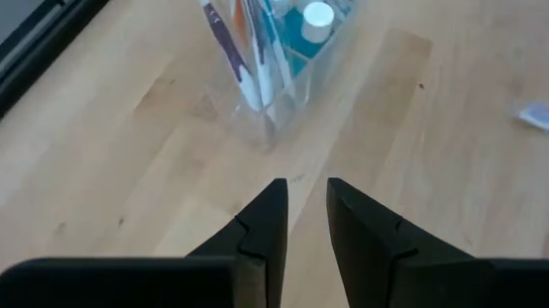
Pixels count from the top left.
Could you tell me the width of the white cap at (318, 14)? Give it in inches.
0.8 in
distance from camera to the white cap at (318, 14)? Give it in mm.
230 mm
